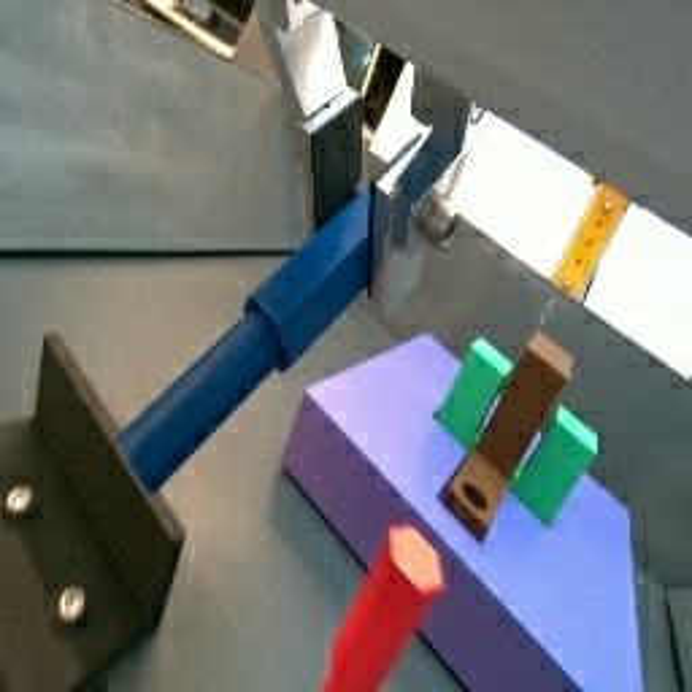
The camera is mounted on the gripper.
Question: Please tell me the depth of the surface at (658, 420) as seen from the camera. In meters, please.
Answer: approx. 0.444 m

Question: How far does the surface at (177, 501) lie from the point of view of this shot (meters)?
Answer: approx. 0.250 m

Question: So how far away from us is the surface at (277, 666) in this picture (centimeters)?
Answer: approx. 21.1 cm

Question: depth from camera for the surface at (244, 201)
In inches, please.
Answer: approx. 21.7 in

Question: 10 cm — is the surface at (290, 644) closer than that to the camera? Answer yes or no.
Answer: no

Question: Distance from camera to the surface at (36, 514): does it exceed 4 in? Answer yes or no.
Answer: yes

